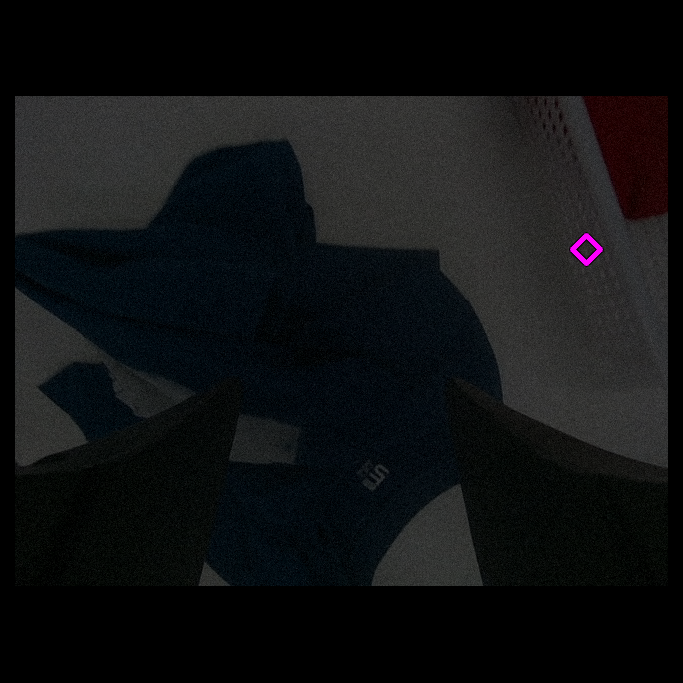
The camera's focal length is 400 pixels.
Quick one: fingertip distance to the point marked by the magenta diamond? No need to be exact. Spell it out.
Twenty-six centimetres.
